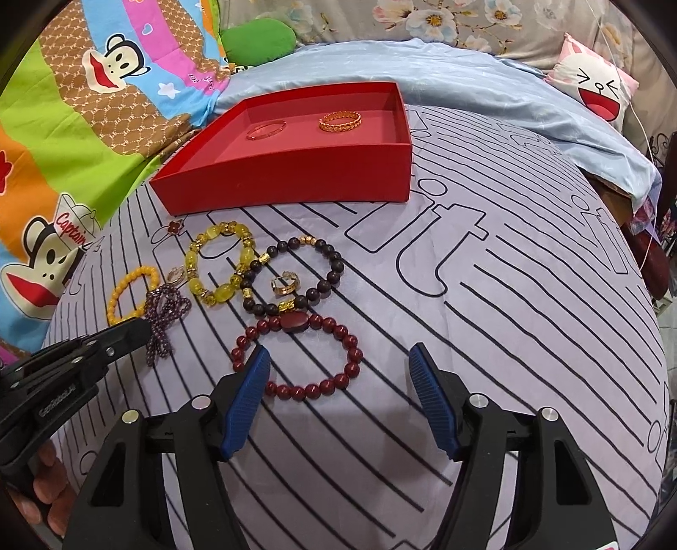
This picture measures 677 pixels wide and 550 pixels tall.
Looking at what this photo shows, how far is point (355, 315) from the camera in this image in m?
0.147

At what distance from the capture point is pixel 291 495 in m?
0.094

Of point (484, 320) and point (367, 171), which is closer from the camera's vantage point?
point (484, 320)

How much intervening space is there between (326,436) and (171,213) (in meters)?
0.254

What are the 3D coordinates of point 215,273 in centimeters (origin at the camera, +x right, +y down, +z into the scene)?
(-9.1, -0.8, 17.8)

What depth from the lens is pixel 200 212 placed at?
0.743ft

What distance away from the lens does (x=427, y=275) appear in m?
0.154

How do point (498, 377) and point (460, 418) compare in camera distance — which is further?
point (498, 377)

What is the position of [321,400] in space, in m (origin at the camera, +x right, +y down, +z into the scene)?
(-0.009, 0.058, 0.122)

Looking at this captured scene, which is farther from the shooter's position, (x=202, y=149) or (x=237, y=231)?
(x=202, y=149)

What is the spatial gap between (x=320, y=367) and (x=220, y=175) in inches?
6.53

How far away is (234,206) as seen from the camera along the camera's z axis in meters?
0.215

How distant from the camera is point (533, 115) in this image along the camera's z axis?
325 mm

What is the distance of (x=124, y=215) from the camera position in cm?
26.3

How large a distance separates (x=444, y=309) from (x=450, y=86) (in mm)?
456

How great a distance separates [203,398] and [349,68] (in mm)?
627

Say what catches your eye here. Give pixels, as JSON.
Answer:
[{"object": "dark red bead bracelet", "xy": [350, 367]}, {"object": "gold ring", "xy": [285, 284]}]

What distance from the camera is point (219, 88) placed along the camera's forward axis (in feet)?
1.525
